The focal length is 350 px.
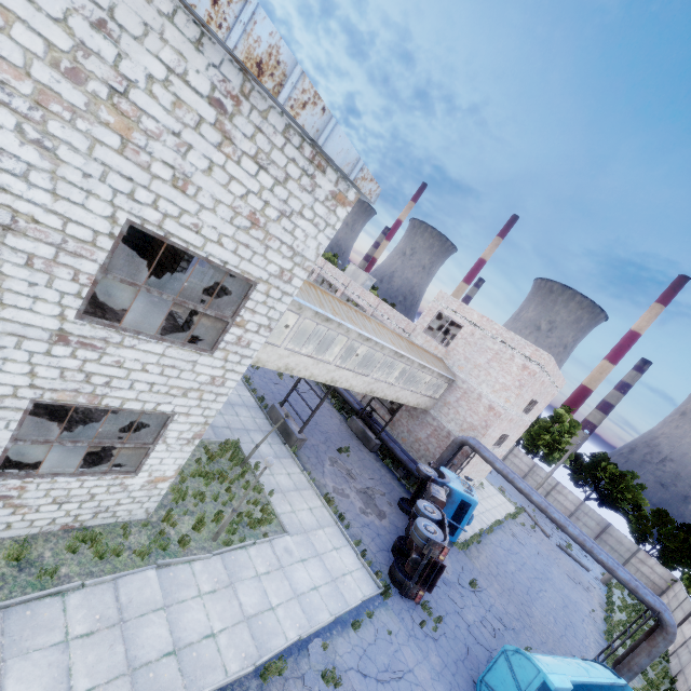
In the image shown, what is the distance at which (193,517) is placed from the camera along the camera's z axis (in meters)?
11.3

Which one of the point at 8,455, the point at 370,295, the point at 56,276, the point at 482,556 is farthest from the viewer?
the point at 370,295

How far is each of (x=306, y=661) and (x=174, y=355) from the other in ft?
29.9

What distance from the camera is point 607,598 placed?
27891mm

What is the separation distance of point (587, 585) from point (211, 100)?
39.1 meters

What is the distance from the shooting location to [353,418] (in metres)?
26.0

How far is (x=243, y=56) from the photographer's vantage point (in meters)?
5.38

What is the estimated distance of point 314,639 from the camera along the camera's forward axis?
1015 centimetres

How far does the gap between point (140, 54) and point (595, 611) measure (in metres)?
36.6

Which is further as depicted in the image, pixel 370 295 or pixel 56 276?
pixel 370 295

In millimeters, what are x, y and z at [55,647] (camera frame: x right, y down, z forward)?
(-5746, 5981, 6848)

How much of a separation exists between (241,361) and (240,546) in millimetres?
6595

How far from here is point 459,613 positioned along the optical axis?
599 inches

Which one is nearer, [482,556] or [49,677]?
[49,677]

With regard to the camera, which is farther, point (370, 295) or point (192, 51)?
point (370, 295)

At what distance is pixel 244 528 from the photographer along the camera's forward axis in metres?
12.2

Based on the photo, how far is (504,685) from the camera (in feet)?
37.3

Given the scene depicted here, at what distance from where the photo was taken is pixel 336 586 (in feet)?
40.7

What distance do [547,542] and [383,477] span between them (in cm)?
2050

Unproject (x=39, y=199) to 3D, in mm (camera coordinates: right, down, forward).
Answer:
(-4547, -2173, 5133)

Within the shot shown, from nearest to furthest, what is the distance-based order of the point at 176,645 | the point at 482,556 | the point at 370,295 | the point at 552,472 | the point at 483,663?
1. the point at 176,645
2. the point at 483,663
3. the point at 482,556
4. the point at 370,295
5. the point at 552,472

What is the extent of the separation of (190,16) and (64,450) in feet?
36.4

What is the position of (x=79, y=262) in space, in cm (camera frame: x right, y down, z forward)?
(-451, -140, 585)
